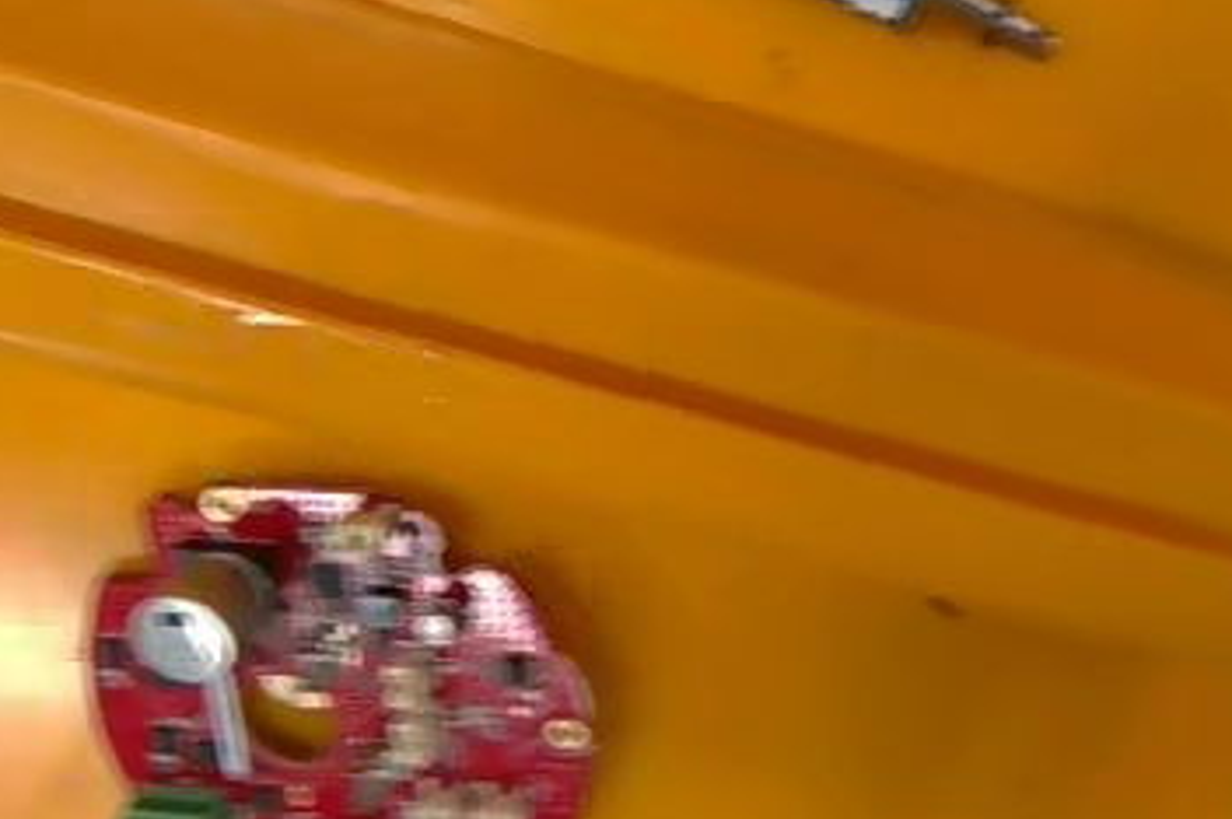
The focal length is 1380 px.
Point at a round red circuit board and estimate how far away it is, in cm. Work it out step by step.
Location: (369, 701)
Edge pixels: (95, 679), (591, 717)
Size in the image = √((591 - 95)² + (717 - 679)²) = 497 px
Actual size ≈ 8.9 cm
Distance = focal length · actual size / size in the image = 1380 · 8.9 / 497 = 24.7 cm
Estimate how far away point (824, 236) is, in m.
0.18
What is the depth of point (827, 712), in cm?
25.5
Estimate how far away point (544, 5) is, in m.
0.21
